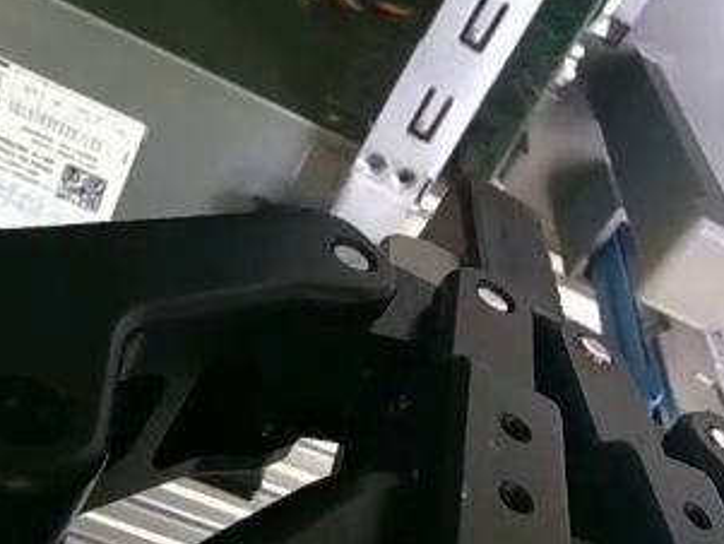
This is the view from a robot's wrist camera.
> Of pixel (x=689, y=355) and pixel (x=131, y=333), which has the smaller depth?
Comparing how far pixel (x=689, y=355) and pixel (x=131, y=333) are from the camera, the nearer is pixel (x=131, y=333).
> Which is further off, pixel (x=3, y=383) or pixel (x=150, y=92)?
Between pixel (x=3, y=383) and pixel (x=150, y=92), the object deeper in the scene is pixel (x=150, y=92).
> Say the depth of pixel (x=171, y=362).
The distance from the camera to pixel (x=171, y=362) is 95 millimeters.
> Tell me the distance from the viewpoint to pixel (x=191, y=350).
From the viewpoint of this photo, pixel (x=191, y=350) is 95 millimeters away.
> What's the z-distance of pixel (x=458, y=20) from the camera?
The range from the camera to pixel (x=458, y=20) is 182 millimeters.
